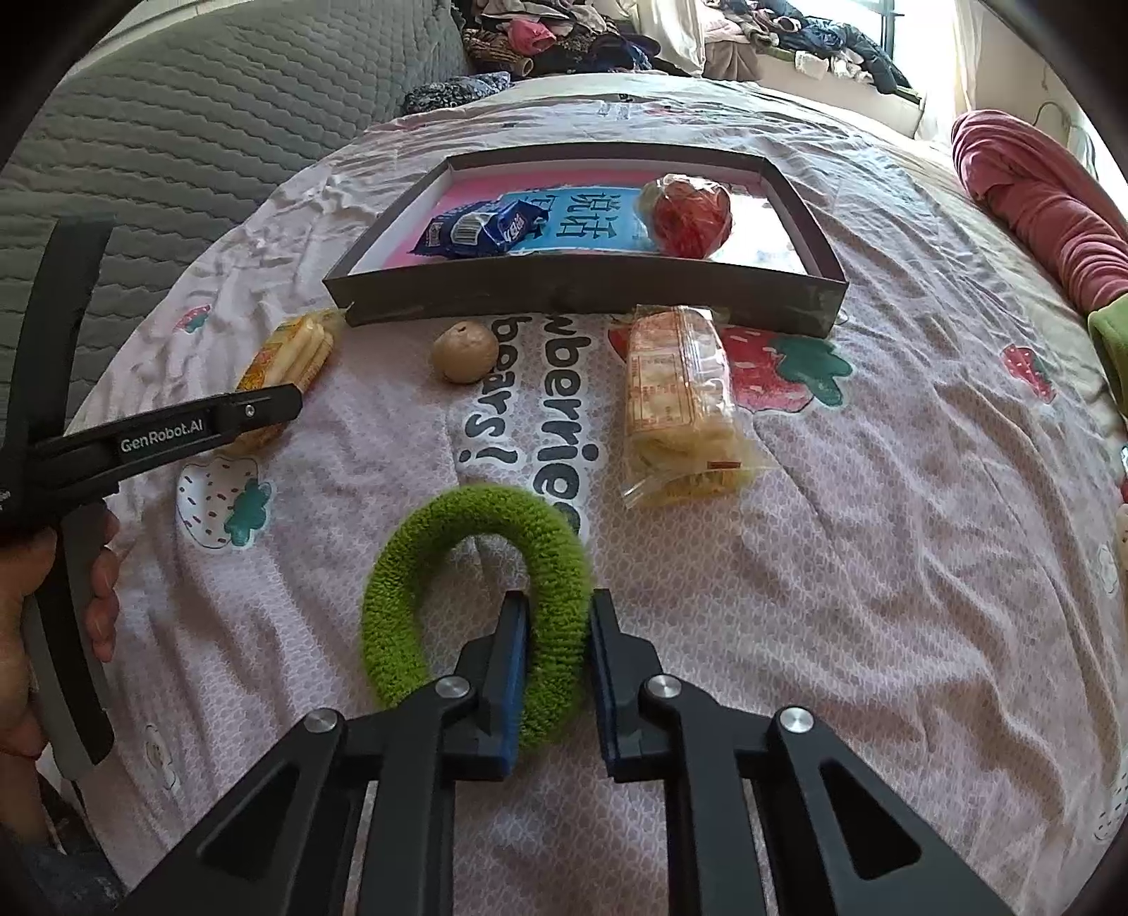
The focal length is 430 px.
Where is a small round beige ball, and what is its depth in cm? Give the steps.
Pixel: (464, 354)
Endpoints: (439, 374), (491, 332)
Apparent size = √((491 - 439)² + (374 - 332)²) = 67 px
True size ≈ 3.2 cm
Depth = focal length × true size / apparent size = 430 × 3.2 / 67 = 20.5 cm
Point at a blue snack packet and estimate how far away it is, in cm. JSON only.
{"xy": [487, 227], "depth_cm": 23.2}
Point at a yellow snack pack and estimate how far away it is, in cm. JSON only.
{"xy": [687, 449], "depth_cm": 13.3}
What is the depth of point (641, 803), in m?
0.094
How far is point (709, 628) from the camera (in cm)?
12.0
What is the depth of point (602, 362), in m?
0.194
